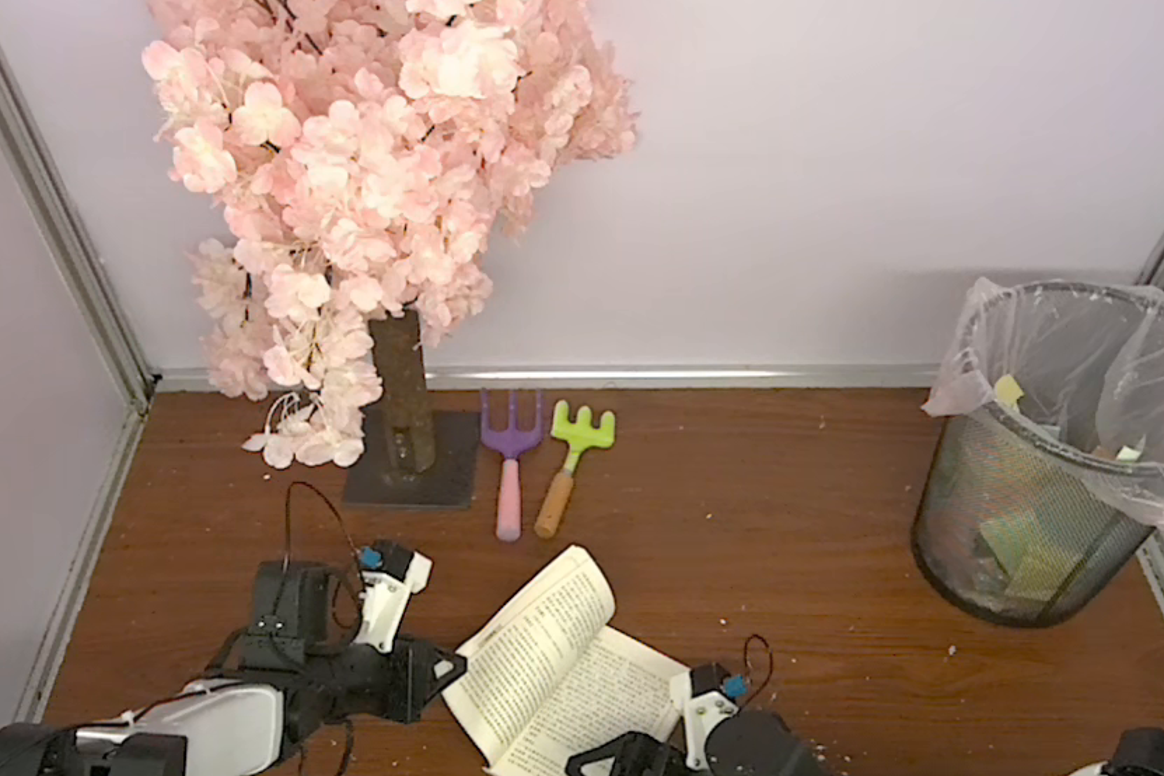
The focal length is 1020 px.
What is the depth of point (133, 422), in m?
1.273
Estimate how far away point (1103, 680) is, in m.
0.983
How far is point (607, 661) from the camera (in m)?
0.982
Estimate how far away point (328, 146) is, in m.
0.615
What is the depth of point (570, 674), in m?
0.967
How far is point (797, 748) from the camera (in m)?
0.679
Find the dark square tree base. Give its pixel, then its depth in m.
(448, 479), 1.146 m
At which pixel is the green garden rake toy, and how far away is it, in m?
(577, 433), 1.184 m
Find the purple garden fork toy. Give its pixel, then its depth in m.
(510, 443), 1.169 m
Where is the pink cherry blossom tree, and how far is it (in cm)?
(356, 94), 68.8 cm
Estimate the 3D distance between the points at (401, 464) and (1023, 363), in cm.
65.0
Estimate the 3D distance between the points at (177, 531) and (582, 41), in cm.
66.1
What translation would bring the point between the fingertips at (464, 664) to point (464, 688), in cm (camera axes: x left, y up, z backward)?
-0.1, -2.0, 0.9
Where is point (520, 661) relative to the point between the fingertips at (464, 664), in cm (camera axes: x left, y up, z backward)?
-5.2, 0.4, 0.8
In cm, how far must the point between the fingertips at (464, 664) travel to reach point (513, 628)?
5.5
